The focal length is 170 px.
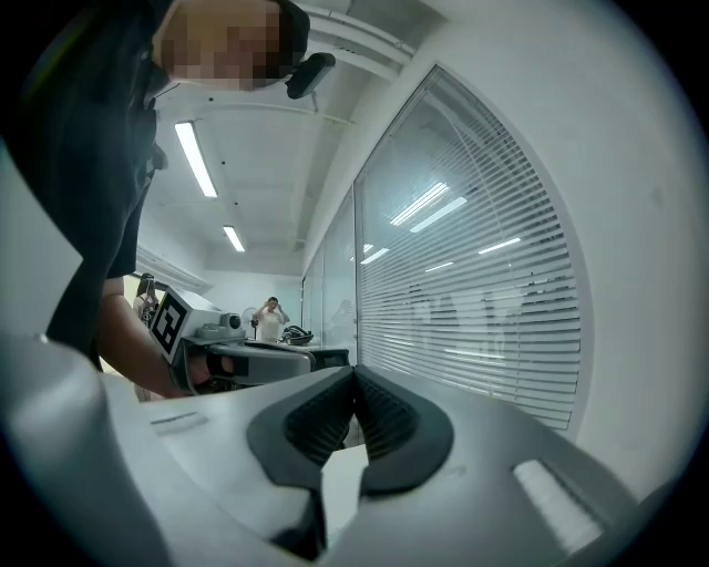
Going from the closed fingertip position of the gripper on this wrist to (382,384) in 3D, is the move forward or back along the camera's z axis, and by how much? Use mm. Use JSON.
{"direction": "back", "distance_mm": 25}

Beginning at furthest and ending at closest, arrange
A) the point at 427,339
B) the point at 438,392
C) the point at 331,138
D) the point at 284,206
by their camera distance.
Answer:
the point at 284,206, the point at 331,138, the point at 427,339, the point at 438,392

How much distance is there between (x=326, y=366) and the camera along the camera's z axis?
30.97 inches

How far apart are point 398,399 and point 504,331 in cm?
49.0

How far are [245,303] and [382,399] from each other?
4915 mm

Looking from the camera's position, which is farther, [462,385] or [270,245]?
[270,245]

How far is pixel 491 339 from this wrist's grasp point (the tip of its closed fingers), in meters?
0.499

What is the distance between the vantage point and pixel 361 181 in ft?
4.265

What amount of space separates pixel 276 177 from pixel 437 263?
9.736 ft

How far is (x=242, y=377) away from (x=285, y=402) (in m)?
0.118

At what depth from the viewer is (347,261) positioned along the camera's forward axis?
1.458 metres

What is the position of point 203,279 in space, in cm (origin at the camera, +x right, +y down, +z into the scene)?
(-373.9, -7.5, 330.4)

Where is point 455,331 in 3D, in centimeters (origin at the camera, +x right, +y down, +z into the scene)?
(33.7, 16.5, 50.2)

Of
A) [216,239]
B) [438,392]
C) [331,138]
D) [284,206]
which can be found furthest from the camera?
[216,239]

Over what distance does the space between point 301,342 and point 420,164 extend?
238.9 centimetres

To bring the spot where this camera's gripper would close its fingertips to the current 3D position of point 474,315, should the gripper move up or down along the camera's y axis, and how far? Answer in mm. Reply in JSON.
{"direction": "down", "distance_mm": 47}

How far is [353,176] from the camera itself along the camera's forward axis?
140.0 cm

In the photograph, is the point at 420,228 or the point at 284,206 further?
the point at 284,206

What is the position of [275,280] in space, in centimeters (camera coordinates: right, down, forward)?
(-221.9, -5.4, 440.2)

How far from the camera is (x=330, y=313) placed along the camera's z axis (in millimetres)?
1827

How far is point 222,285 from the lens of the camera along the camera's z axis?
3841 millimetres

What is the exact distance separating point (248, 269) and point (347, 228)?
392.6cm

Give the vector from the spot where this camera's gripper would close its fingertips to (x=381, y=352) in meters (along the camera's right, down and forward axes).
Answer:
(0.156, 0.341, 0.790)

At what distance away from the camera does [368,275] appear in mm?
1099

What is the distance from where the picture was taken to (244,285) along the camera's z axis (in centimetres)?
407.3

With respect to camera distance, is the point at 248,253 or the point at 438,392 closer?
the point at 438,392

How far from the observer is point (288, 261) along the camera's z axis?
4.614m
